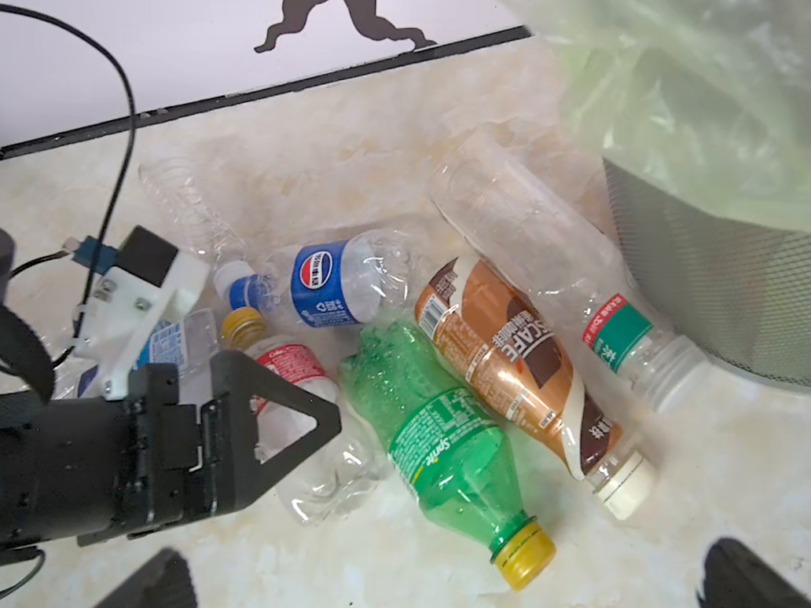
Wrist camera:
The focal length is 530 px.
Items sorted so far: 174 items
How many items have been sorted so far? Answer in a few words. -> 174 items
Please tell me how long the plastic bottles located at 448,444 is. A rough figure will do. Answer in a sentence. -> It measures roughly 17 cm.
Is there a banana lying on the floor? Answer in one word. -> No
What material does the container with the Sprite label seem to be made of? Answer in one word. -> Plastic
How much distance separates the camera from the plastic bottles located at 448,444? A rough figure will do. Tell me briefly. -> Looks like 28 cm.
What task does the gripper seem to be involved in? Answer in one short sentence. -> It seems to be picking up empty bottles, probably to put them in a bin.
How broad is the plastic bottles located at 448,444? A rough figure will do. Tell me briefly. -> 6 cm wide.
